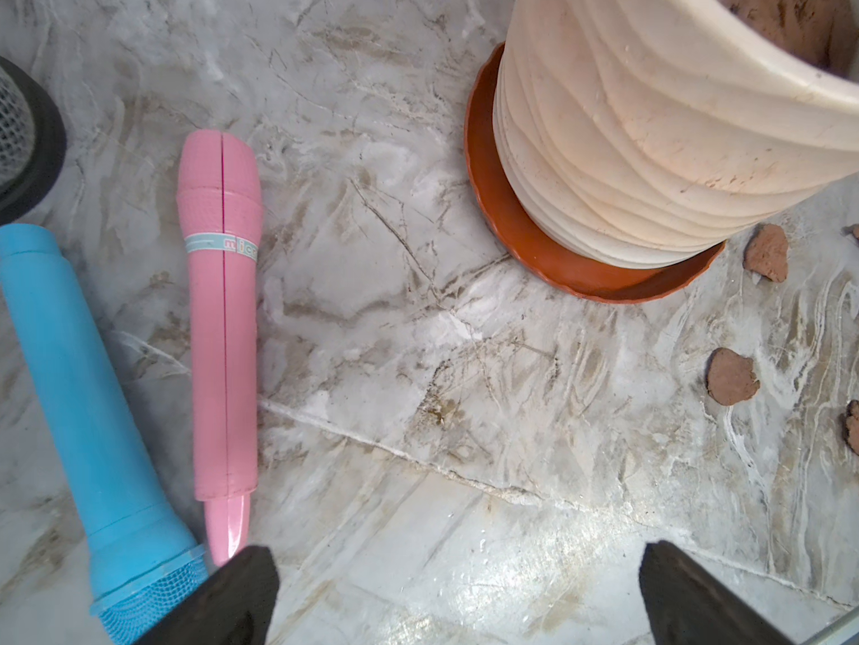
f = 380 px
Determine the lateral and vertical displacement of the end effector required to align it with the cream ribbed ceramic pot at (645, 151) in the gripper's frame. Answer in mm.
right by 80 mm / up by 86 mm
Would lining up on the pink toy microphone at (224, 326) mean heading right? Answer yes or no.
no
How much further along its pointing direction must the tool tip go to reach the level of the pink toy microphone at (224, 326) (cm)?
13.5 cm
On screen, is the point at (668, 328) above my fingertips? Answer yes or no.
yes
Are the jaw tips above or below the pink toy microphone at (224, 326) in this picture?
below
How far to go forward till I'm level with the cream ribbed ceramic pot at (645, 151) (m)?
0.119 m
